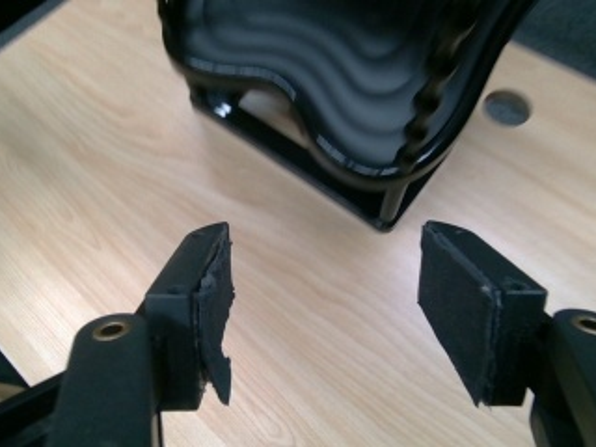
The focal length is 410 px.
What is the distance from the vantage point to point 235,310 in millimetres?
371

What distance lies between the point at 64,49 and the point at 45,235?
0.841 feet

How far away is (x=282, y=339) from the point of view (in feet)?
1.18

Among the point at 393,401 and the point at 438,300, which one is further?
the point at 393,401

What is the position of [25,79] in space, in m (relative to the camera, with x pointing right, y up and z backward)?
(-0.338, 0.179, -0.493)

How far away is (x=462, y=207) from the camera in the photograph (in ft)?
1.29

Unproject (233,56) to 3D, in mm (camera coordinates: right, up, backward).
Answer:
(-46, 121, -292)

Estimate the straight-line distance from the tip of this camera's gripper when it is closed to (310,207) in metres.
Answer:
0.29

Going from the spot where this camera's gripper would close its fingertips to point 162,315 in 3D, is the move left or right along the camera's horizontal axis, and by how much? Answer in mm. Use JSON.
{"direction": "left", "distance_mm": 31}

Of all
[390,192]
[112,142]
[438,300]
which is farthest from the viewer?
[112,142]

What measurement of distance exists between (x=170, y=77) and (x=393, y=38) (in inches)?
11.95

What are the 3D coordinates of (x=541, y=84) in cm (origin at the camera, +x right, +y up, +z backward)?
(26.1, 14.9, -43.4)

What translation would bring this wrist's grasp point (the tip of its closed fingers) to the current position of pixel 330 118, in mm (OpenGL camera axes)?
(15, 78, -163)

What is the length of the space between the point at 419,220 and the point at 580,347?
1.112 ft

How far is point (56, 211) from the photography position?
421 mm

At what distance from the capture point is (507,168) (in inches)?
15.86

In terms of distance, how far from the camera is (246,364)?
35.3 cm

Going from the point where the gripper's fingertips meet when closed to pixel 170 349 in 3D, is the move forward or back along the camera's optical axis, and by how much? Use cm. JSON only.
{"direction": "back", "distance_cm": 4.3}

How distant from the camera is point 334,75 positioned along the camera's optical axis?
0.928 feet

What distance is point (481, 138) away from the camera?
0.42 meters

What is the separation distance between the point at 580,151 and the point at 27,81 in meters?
0.63

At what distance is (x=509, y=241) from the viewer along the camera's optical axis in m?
0.38

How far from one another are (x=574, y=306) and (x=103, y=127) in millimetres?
508

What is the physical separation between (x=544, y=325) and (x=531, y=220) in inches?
14.21

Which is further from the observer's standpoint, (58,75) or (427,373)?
(58,75)

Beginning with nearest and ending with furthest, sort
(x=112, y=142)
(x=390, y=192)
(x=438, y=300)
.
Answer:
(x=438, y=300), (x=390, y=192), (x=112, y=142)
